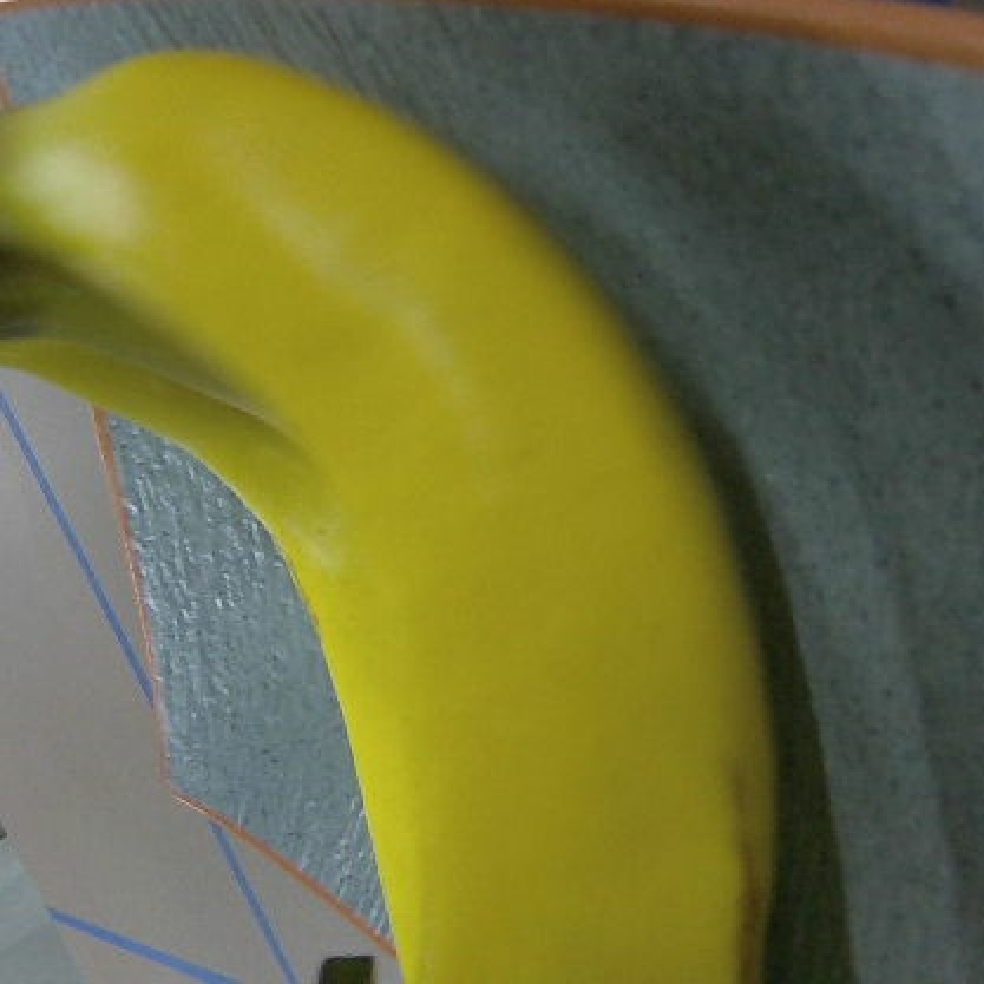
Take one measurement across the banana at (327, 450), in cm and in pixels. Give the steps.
Real size ≈ 11.8 cm
Edge pixels: (6, 113), (765, 909)
Size in the image = √((765 - 6)² + (909 - 113)²) = 1100 px
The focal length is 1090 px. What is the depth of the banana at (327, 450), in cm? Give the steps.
Distance = focal length · real size / size in the image = 1090 · 11.8 / 1100 = 11.7 cm
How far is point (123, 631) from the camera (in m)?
0.469
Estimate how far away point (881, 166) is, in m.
0.106
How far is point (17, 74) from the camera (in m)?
0.207
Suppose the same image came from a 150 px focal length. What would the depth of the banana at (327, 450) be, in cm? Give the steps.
Distance = focal length · real size / size in the image = 150 · 11.8 / 1100 = 1.6 cm
